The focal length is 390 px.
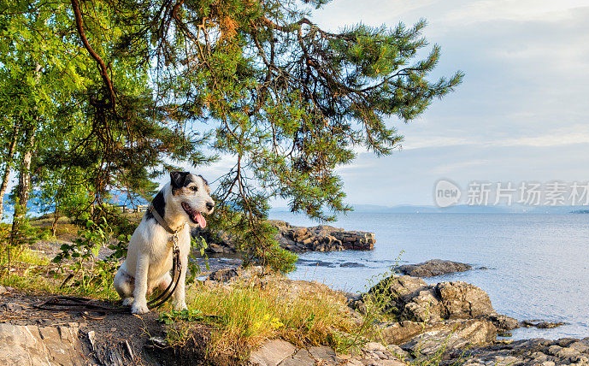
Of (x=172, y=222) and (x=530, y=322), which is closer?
(x=172, y=222)

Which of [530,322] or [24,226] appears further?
[530,322]

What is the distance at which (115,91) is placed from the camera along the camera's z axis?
363 inches

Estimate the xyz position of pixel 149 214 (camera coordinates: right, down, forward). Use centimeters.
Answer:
(-165, 36, 438)

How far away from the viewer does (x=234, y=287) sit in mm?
5704

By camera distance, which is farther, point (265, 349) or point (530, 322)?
point (530, 322)

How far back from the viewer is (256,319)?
4.66 meters

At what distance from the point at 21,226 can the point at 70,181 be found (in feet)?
8.51

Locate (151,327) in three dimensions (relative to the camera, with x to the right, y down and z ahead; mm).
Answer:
(-1571, 1594, 4201)

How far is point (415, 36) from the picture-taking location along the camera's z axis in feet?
29.7

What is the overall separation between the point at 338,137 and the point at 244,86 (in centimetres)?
260

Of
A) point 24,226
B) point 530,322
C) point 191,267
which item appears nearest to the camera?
point 191,267

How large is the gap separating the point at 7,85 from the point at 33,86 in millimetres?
815

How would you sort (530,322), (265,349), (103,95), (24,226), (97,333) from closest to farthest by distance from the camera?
(97,333) < (265,349) < (24,226) < (103,95) < (530,322)

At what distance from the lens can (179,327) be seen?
4.13 metres

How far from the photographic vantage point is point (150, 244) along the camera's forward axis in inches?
165

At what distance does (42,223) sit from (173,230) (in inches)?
1473

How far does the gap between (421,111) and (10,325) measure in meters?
8.54

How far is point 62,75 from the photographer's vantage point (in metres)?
13.4

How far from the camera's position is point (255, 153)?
706cm

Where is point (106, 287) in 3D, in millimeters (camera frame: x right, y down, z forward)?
(-3266, 1818, 6626)

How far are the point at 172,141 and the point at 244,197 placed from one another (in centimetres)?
211

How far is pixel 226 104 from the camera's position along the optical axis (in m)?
6.98
